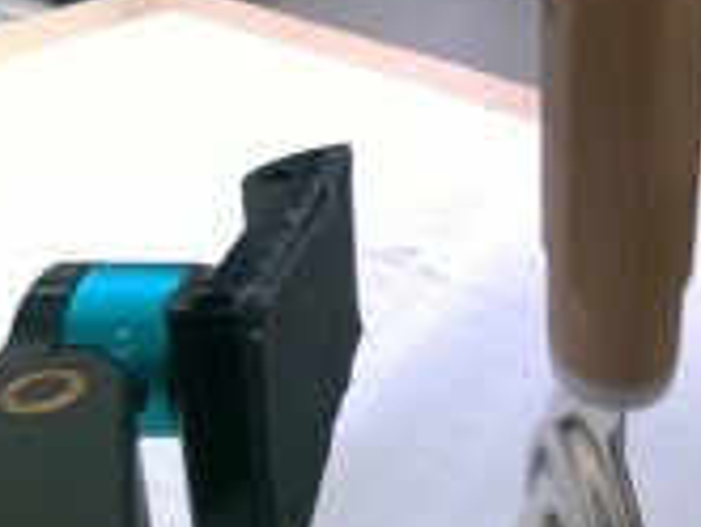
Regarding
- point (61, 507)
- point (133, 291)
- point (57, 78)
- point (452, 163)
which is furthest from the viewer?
point (57, 78)

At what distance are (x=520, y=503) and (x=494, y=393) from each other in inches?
2.07

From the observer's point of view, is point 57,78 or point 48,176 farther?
point 57,78

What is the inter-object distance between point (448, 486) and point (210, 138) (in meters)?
0.263

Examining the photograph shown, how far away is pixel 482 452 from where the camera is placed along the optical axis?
319 millimetres

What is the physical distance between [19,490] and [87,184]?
1.334 feet

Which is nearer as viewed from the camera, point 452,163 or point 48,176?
point 48,176

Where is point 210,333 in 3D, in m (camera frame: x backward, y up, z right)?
(-0.077, -0.005, -0.011)

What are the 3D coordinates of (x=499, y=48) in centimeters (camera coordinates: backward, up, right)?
(-246.0, 58.8, 40.9)

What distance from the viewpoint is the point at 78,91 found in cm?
54.1

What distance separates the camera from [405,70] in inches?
24.78

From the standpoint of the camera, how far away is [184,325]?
0.255ft

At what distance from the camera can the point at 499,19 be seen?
2681 mm

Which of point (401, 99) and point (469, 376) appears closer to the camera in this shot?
point (469, 376)

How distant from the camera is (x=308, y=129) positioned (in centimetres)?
52.3

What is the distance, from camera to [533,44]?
8.240 feet

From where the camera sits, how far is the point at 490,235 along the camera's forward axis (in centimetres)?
44.0

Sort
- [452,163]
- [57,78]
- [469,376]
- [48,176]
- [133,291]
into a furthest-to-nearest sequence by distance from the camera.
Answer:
[57,78], [452,163], [48,176], [469,376], [133,291]

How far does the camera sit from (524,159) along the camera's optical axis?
0.517 m

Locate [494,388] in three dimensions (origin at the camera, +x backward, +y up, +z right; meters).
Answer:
(-0.347, -0.047, 0.055)

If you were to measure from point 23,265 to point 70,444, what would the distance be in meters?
0.346

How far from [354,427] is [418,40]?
2.214 m

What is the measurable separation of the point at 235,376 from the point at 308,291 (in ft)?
0.047
